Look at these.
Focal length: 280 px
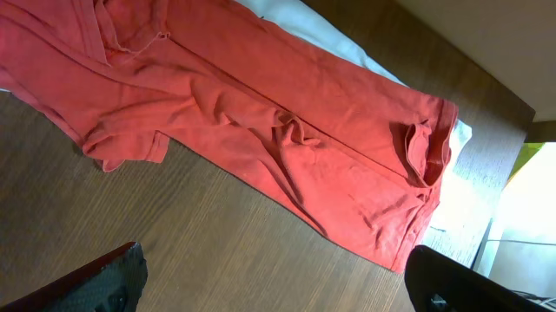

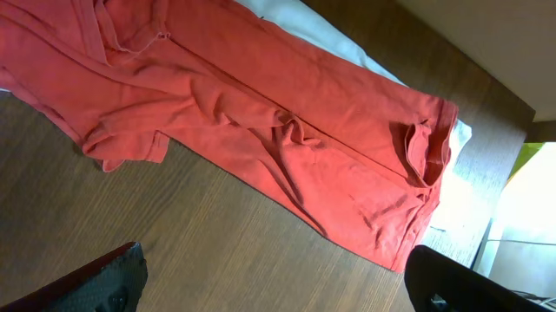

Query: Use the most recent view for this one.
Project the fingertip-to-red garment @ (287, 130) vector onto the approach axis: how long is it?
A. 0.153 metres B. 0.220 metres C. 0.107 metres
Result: B
